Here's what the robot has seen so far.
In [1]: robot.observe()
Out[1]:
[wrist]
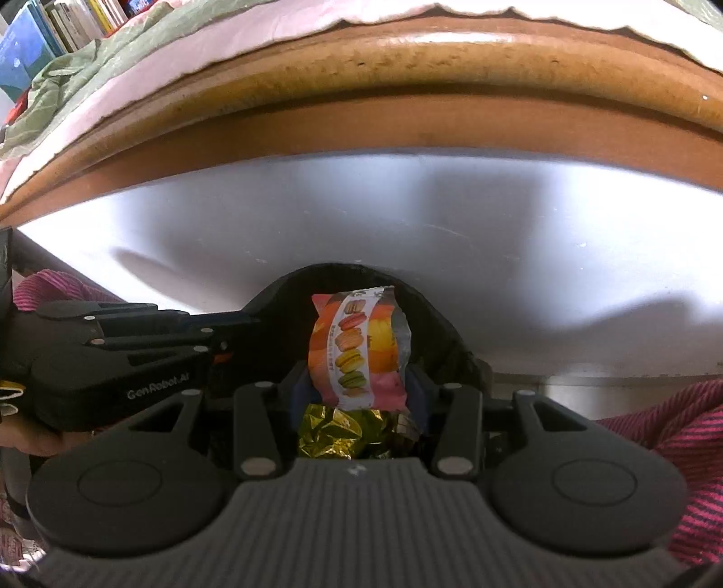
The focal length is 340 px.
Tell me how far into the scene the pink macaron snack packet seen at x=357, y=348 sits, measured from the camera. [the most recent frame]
approx. 130 mm
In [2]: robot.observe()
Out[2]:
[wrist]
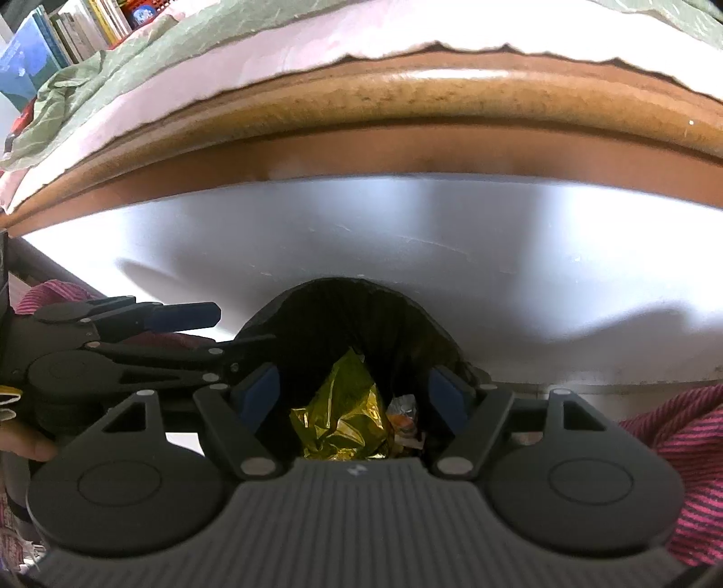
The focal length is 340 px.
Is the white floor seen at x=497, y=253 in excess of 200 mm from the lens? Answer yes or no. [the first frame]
yes
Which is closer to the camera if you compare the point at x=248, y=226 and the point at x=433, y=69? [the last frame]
the point at x=433, y=69
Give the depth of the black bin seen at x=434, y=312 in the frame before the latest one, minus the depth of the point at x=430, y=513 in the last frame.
247 mm
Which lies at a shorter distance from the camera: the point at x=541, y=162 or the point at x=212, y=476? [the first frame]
the point at x=212, y=476
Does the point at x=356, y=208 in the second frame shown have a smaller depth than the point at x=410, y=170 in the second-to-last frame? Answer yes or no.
no
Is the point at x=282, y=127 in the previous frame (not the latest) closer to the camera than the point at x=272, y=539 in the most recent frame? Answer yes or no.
no
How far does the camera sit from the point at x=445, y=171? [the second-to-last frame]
approx. 189 mm
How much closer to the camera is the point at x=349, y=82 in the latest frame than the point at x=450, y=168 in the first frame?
75 mm
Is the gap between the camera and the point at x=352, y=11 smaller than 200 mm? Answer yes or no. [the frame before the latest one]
yes
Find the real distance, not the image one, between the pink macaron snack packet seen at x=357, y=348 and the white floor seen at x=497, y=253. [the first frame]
approx. 172 mm
